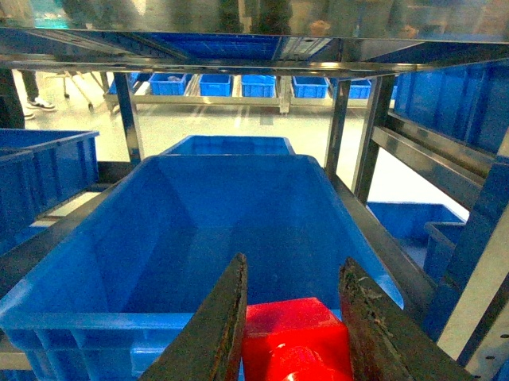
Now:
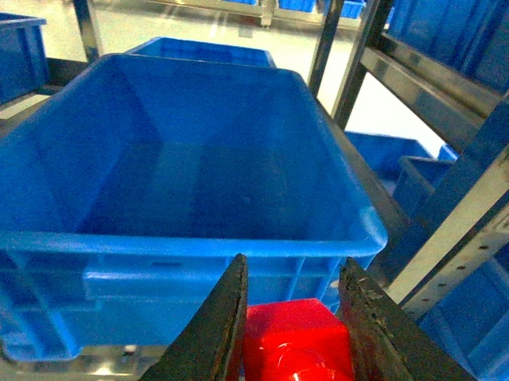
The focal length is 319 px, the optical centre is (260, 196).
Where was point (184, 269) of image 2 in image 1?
hidden
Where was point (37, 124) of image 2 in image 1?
[94, 221]
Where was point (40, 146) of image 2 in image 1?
[95, 239]
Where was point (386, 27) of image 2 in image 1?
[391, 106]
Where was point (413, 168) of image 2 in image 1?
[438, 233]
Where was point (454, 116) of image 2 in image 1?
[465, 182]
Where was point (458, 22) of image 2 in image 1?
[454, 100]
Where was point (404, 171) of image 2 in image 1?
[431, 236]
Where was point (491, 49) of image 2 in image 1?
[488, 121]
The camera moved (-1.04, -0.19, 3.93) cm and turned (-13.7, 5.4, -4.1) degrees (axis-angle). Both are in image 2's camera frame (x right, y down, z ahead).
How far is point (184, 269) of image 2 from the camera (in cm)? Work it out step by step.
Match in image 1: hidden, so can't triangulate
Depth by eye: about 21.1 cm
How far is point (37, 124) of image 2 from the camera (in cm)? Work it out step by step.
Match in image 1: (94, 221)
Lens distortion: small
Without the rotation = (94, 221) rotated by (13.7, -5.4, 4.1) degrees = (52, 129)
Shift in x = 52 - 37 = 15 px
Pixels from centre = 52 - 260 = -208 px
Depth = (focal length * move right - pixels from centre * move ahead) / shift = (319 * (-1.04) - (-208) * 3.93) / 15 = (-331.76 - (-817.44)) / 15 = 485.68 / 15 = 32.4 cm
